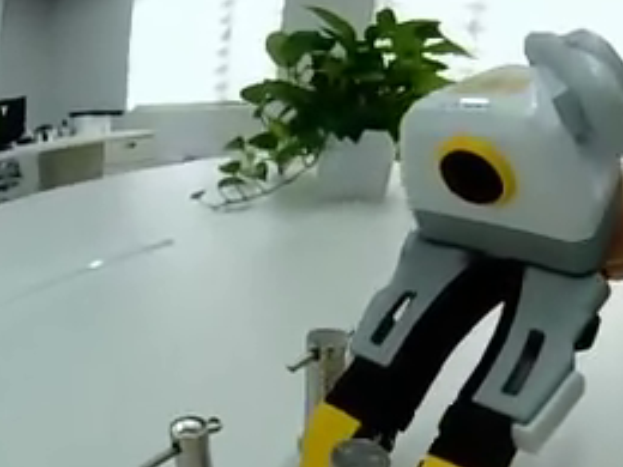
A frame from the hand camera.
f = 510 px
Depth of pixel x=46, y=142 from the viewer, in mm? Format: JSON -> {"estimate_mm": 3109}
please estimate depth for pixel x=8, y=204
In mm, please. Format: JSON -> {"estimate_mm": 911}
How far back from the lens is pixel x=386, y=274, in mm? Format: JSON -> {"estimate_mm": 512}
